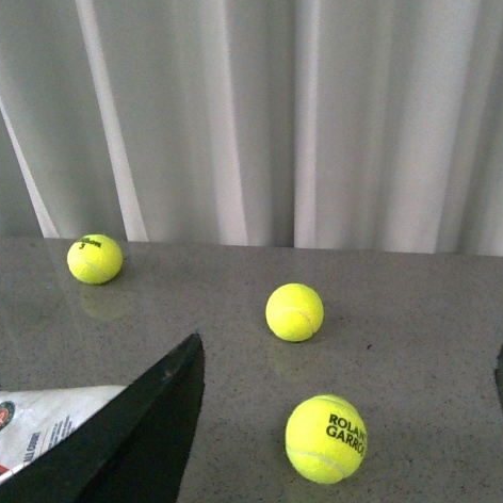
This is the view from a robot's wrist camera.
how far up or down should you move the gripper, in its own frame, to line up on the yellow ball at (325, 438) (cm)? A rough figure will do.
Down 22 cm.
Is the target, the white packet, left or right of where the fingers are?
Left.
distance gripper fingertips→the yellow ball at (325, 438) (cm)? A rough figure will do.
25 cm.
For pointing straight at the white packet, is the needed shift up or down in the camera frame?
Down.
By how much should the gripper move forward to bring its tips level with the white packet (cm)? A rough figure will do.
14 cm.
